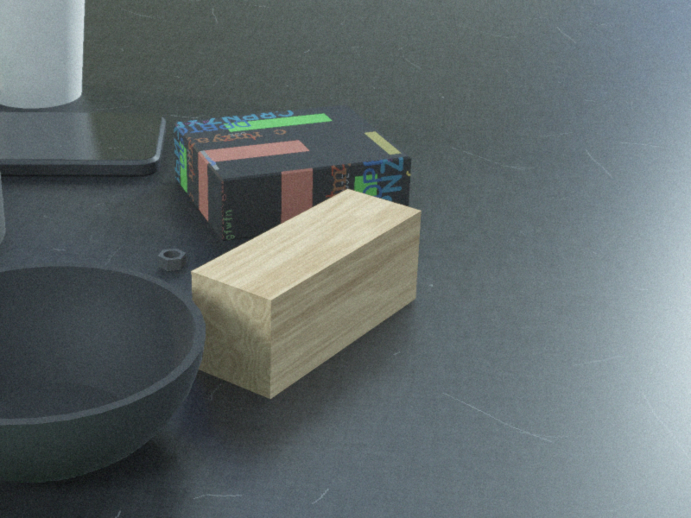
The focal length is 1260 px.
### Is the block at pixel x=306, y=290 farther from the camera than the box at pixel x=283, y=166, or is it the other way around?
The box

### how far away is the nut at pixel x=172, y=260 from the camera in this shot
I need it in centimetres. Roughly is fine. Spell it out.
Forty-nine centimetres

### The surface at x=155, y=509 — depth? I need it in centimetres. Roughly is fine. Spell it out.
Thirty-six centimetres

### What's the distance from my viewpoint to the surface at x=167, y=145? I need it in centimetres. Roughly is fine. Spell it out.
Sixty-two centimetres

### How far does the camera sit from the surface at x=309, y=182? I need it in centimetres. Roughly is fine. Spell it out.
Fifty-two centimetres

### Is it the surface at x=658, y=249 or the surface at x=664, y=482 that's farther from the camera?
The surface at x=658, y=249

